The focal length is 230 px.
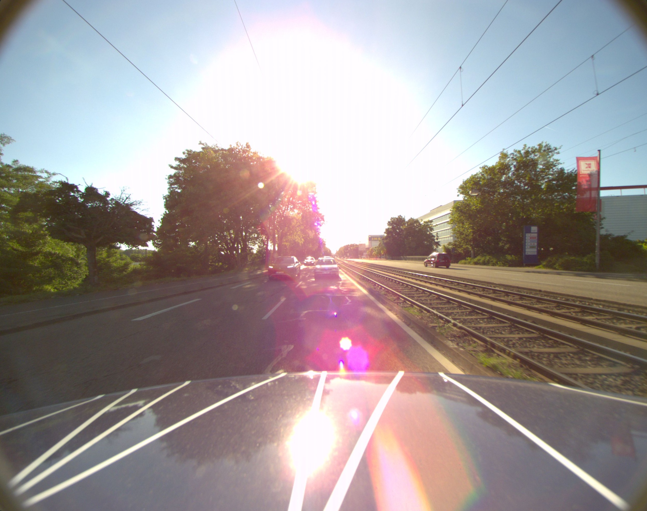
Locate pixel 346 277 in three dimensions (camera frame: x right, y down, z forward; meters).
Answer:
(1.68, 1.49, 17.69)

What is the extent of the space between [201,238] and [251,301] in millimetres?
12242

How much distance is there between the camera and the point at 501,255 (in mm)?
29338

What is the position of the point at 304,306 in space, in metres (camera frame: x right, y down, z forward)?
(-0.67, 1.63, 7.71)

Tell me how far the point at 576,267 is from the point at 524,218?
11.4 metres

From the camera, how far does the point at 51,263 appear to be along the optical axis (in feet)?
67.3

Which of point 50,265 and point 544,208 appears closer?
point 50,265

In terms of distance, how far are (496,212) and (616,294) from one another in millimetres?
19757

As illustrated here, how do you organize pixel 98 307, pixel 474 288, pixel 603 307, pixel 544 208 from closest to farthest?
1. pixel 603 307
2. pixel 98 307
3. pixel 474 288
4. pixel 544 208

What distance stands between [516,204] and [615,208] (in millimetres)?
95346

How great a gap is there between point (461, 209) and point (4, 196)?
42.3m

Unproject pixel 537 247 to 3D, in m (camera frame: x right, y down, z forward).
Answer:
(24.09, -1.14, 25.77)

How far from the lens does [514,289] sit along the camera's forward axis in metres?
10.6

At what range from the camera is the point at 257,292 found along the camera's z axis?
431 inches

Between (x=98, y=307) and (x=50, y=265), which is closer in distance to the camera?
(x=98, y=307)

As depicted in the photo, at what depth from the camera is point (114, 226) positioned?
10492 mm

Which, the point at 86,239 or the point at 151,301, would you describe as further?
the point at 86,239

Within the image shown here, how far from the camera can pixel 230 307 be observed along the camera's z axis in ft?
25.7

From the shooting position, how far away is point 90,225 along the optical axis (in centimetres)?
1013

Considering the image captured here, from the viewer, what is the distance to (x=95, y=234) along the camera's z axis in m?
9.81

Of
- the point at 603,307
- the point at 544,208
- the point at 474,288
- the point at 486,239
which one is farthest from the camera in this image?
the point at 486,239

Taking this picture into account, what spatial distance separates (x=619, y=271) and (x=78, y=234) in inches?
1382

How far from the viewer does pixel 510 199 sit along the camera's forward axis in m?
25.3
